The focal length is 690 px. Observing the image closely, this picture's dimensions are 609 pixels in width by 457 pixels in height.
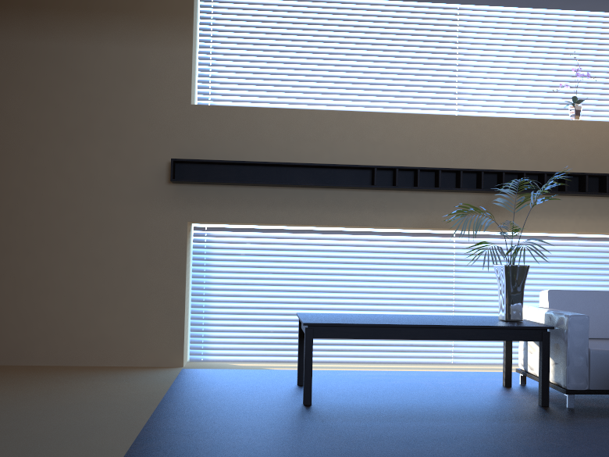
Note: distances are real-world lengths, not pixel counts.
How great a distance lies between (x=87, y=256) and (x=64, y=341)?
0.83 m

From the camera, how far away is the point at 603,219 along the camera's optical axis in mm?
6982

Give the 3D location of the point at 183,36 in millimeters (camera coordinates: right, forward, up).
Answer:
(-1173, 6771, 1868)

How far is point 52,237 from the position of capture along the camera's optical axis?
662 centimetres

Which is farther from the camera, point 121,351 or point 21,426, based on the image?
point 121,351

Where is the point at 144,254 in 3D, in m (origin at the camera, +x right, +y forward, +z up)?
(-1.53, 6.67, -0.25)

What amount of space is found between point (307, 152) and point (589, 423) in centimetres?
354

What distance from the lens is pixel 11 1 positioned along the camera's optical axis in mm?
6674

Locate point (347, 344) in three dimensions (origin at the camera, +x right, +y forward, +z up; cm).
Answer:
(45, 711, -119)

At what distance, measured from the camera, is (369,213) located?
22.4 feet

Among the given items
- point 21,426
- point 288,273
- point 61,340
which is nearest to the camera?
point 21,426

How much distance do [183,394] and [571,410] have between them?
2927 millimetres

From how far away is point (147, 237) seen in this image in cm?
667

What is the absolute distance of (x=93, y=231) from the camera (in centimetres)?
664

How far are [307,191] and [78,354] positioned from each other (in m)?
2.68

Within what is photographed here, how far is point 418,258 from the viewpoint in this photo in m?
7.19

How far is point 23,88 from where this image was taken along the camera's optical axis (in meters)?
6.65

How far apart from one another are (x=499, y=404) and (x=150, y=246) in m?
3.49

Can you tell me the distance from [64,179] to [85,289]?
42.1 inches

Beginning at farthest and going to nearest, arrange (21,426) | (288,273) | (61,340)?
(288,273)
(61,340)
(21,426)

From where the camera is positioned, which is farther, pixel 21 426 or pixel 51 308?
pixel 51 308

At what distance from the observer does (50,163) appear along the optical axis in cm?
664
